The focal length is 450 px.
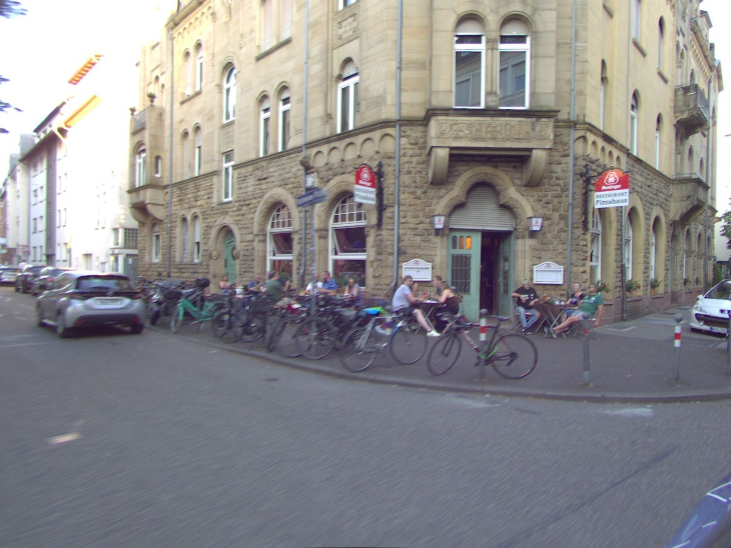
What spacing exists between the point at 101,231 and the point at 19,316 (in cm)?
1769

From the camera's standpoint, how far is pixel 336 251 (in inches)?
572

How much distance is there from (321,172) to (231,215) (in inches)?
218

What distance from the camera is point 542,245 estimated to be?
11.9 meters

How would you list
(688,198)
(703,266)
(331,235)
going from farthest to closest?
1. (703,266)
2. (688,198)
3. (331,235)

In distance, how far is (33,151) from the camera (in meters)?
42.8

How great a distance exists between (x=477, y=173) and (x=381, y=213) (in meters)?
2.69

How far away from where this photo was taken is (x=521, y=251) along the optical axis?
12045 millimetres

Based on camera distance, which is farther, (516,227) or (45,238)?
(45,238)

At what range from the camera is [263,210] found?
1636 centimetres

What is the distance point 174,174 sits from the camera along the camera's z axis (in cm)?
2181

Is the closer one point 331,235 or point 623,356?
point 623,356

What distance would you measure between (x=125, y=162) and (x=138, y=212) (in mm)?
5434

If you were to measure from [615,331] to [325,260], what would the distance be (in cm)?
822

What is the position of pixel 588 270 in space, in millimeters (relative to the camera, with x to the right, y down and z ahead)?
(6013, -95, 12368)

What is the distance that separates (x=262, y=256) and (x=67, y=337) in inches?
296

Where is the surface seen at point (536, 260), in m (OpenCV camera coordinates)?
(4.47, -0.35, 11.92)

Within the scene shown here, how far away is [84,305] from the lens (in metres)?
9.87

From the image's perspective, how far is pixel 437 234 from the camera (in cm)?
1204

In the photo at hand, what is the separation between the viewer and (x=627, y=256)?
14437 millimetres

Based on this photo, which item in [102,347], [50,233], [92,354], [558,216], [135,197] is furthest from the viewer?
[50,233]

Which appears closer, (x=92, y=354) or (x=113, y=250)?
(x=92, y=354)

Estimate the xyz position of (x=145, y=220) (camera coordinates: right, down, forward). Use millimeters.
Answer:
(-11947, -2770, 24325)
